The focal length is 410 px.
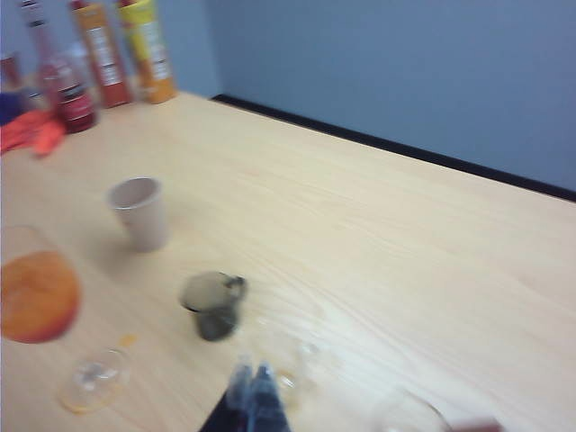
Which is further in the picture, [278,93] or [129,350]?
[278,93]

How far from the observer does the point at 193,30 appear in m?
2.498

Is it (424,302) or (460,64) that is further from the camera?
(460,64)

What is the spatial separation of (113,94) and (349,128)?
145.7 centimetres

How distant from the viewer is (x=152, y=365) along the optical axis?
1.518 feet

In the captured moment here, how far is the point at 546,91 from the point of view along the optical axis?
152.9 centimetres

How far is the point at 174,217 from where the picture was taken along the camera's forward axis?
67.1 centimetres

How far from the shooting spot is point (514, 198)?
0.627 m

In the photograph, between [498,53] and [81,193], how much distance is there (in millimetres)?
1530

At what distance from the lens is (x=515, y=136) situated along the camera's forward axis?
1.707 metres

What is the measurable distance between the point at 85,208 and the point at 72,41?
1.730 m

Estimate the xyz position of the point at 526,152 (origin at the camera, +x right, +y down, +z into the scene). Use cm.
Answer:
(97.2, -25.9, 171.2)

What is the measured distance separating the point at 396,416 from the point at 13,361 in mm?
441

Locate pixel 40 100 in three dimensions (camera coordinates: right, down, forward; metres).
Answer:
(-0.658, -0.299, 1.073)

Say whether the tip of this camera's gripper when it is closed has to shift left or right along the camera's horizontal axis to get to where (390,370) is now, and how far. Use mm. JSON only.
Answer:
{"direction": "right", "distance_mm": 111}

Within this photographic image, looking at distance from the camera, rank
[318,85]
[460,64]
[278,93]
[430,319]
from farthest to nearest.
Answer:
[278,93]
[318,85]
[460,64]
[430,319]

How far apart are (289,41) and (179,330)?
2.002 meters

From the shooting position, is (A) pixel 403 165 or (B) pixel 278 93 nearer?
(A) pixel 403 165

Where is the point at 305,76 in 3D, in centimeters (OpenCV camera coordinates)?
(6.8, -76.0, 226.1)

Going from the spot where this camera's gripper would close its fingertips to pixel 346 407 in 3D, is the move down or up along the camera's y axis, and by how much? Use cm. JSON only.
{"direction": "down", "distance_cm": 15.4}

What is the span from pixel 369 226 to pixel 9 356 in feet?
1.618

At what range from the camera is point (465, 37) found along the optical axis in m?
1.601

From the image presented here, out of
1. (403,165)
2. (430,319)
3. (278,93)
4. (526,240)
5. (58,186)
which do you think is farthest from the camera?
(278,93)

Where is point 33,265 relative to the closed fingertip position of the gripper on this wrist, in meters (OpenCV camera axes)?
(-0.219, 0.008, 0.266)

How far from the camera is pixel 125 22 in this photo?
3.043 feet

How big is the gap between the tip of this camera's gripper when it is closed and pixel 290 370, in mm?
371

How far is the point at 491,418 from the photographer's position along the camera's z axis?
386mm
